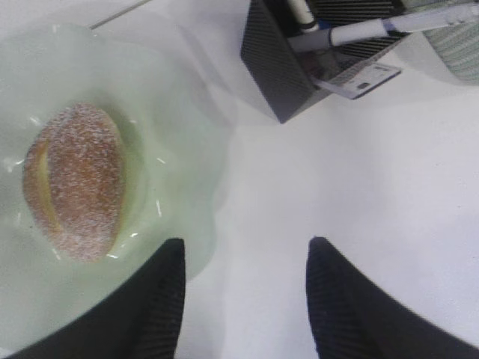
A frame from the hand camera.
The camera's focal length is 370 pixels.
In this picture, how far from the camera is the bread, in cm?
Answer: 23.9 cm
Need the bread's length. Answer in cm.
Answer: 10.9 cm
